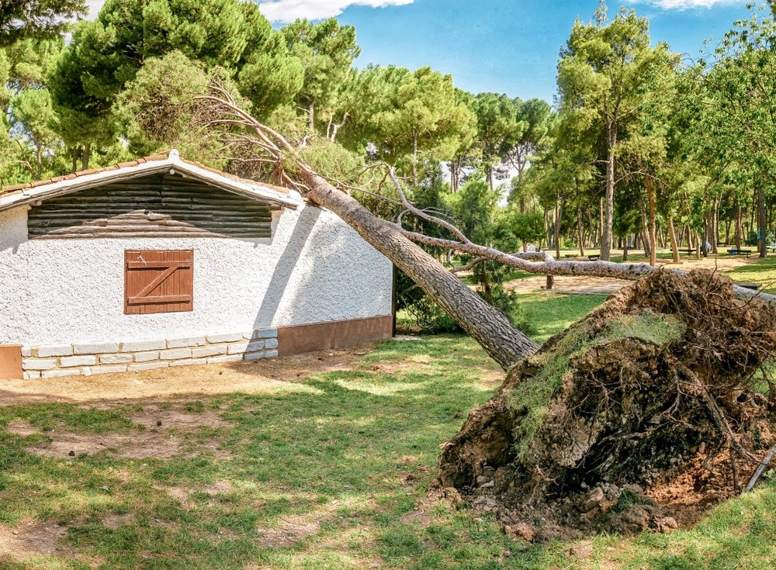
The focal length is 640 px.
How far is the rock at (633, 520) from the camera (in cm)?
452.3
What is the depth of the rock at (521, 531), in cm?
463.3
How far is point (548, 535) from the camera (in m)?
4.574
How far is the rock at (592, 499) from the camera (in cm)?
477.0
